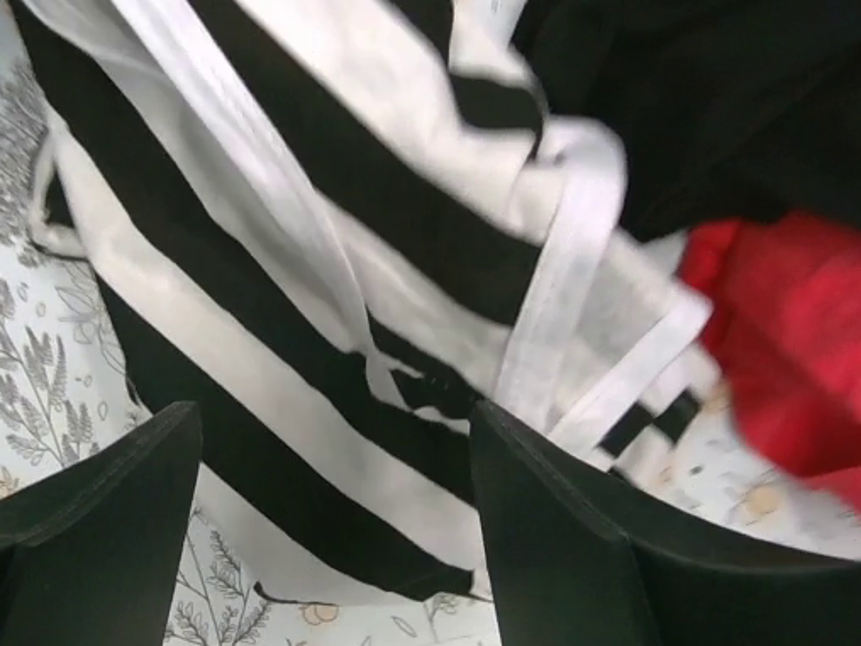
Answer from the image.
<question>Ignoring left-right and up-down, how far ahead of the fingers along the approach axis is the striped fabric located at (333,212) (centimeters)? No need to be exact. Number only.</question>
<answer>3</answer>
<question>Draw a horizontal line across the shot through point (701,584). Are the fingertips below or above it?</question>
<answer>above</answer>
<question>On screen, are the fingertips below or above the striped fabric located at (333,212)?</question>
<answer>below</answer>
